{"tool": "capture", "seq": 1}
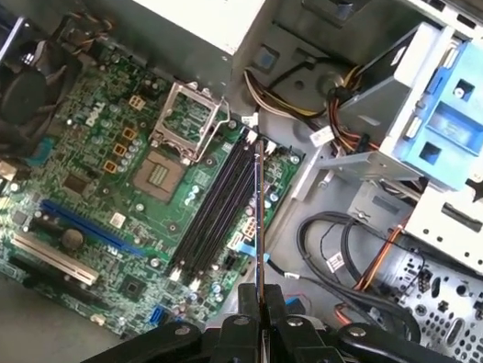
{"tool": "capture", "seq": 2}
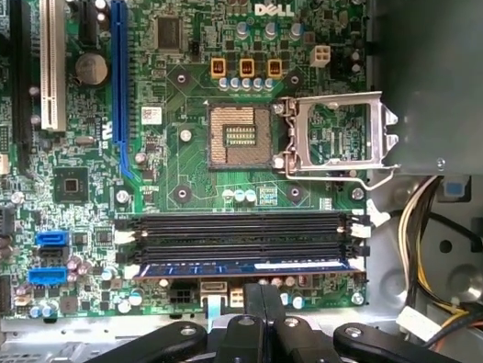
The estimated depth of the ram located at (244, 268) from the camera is 0.224 m.
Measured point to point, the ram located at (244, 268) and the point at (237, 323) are 0.109 m apart.
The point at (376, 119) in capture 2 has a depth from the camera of 0.224 m.
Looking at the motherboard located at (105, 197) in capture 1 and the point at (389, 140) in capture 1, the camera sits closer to the point at (389, 140) in capture 1.
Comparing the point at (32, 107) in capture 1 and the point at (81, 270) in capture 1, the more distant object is the point at (81, 270) in capture 1.
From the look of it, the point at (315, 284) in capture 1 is 0.378 m from the camera.
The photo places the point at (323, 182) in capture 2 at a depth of 0.245 m.
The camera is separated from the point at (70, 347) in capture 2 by 0.231 m.
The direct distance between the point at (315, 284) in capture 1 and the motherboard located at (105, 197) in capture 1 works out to 0.232 m.
